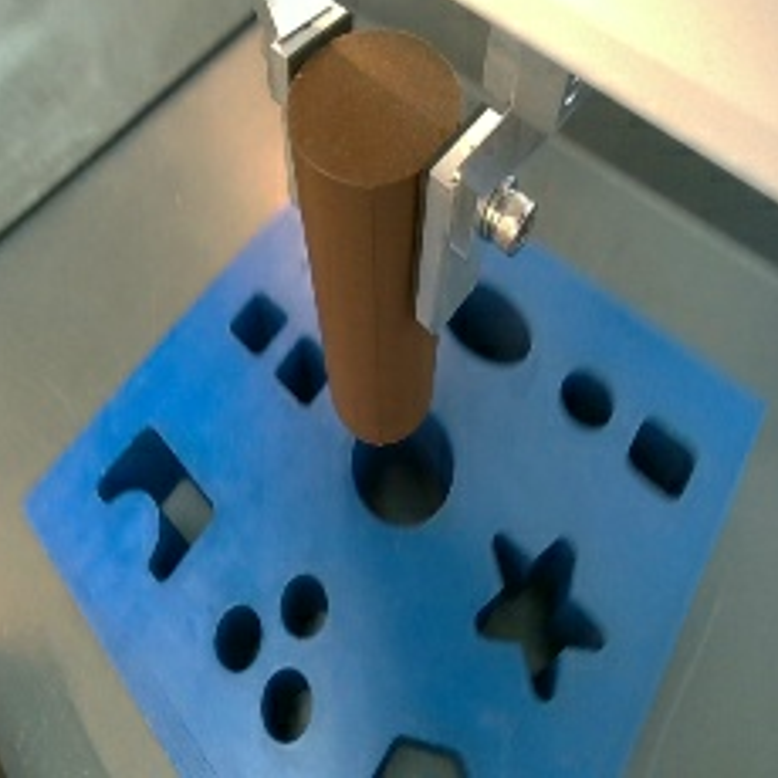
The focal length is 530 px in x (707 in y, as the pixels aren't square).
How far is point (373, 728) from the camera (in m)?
0.184
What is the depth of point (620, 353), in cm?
23.5
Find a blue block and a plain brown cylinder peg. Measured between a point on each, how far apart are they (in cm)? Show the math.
Blue block: pixel (485, 603), depth ≈ 19.8 cm
Plain brown cylinder peg: pixel (370, 116), depth ≈ 11.9 cm
Gap in the image plane ≈ 12.1 cm
Depth gap = 19.8 − 11.9 = 7.9 cm
Straight-line distance = √(gap in the image plane² + depth gap²) = √(12.1² + 7.9²) = 14.5 cm
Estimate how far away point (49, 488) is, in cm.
23.3
